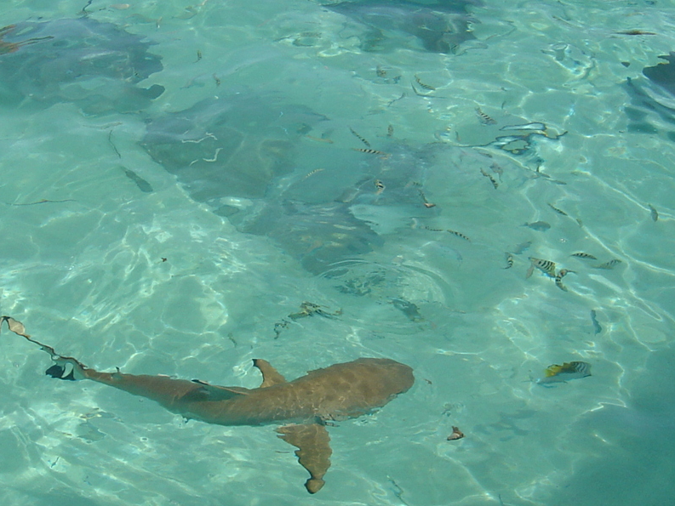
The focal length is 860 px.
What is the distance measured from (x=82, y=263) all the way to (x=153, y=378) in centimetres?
109

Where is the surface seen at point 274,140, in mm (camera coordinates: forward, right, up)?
(5603, -411, 737)

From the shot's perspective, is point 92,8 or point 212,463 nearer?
point 212,463

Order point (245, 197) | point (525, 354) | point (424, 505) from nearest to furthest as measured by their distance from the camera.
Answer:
point (424, 505)
point (525, 354)
point (245, 197)

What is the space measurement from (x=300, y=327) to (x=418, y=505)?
1.12m

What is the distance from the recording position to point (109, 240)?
481 centimetres

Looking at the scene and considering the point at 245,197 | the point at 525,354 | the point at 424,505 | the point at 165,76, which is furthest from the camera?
the point at 165,76

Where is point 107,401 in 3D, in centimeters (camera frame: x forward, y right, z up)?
(401, -106, -68)

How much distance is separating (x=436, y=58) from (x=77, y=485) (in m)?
4.29

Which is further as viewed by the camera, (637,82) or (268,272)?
(637,82)

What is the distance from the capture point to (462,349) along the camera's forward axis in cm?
429

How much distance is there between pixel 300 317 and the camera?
439cm

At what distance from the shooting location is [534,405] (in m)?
4.04

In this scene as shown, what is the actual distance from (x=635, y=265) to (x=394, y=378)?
1759 millimetres

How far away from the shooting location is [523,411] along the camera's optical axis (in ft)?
13.1

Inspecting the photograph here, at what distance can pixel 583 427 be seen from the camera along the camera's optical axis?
12.9 ft

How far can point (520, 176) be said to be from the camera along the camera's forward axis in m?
5.43

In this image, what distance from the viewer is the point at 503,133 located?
5.82 m

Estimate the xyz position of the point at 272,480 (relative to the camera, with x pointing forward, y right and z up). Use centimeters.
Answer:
(371, -28, -97)

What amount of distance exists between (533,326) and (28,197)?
2.97 m

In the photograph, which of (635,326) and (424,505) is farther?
(635,326)

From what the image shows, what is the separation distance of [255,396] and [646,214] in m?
2.84

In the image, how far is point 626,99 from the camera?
20.6ft
